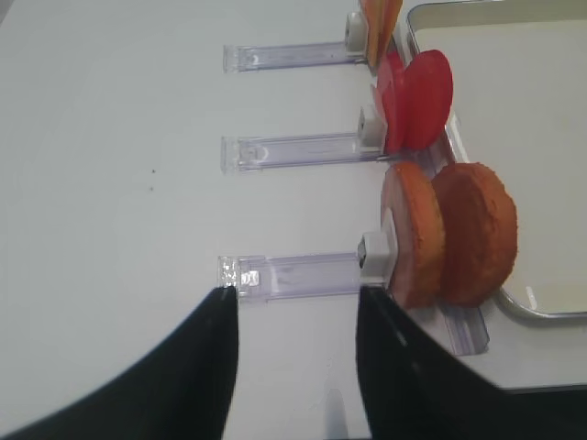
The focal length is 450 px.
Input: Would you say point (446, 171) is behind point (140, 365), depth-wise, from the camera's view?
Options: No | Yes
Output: Yes
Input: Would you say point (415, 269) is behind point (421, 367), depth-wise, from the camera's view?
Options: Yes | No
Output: Yes
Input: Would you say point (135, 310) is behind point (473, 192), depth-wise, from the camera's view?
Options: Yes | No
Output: Yes
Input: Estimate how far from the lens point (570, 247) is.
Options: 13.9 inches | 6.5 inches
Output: 13.9 inches
